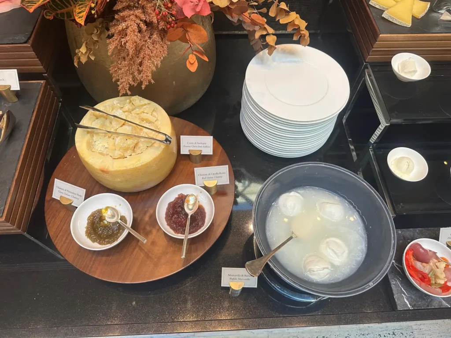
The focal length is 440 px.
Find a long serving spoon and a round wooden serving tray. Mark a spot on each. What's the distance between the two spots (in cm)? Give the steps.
Long serving spoon: pixel (190, 211), depth ≈ 90.2 cm
Round wooden serving tray: pixel (145, 220), depth ≈ 92.9 cm
Difference across the image ≈ 10.0 cm
Depth difference = 92.9 − 90.2 = 2.7 cm
Total distance = √(difference across the image² + depth difference²) = √(10.0² + 2.7²) = 10.4 cm
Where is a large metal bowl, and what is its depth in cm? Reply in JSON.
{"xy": [355, 197], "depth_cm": 91.1}
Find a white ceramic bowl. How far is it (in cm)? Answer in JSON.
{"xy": [93, 206], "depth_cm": 93.6}
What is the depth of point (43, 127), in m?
0.98
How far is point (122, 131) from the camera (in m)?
0.90
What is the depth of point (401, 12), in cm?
97.3
